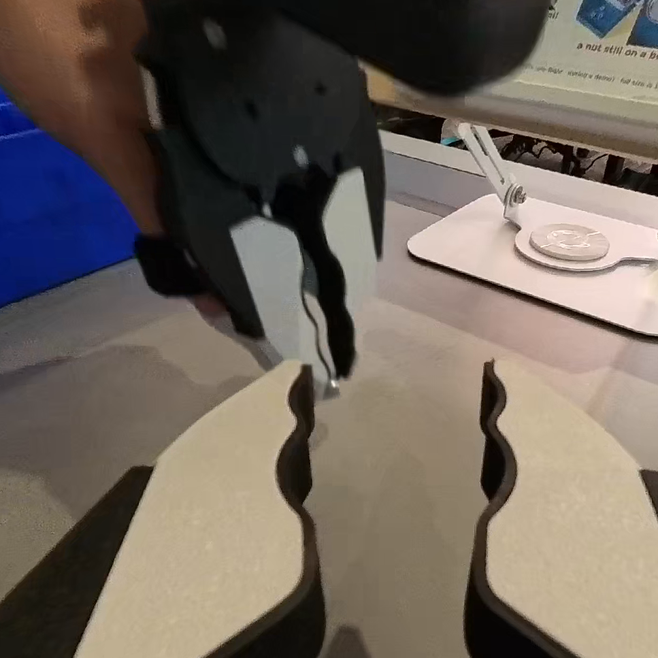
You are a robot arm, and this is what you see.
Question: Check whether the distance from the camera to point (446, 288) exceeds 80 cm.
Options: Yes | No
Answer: No

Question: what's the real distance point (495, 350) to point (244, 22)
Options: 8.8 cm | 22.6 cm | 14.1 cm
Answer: 22.6 cm

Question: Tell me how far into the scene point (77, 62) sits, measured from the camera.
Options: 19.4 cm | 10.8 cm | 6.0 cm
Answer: 19.4 cm

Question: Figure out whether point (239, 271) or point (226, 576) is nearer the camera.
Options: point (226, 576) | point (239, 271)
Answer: point (226, 576)

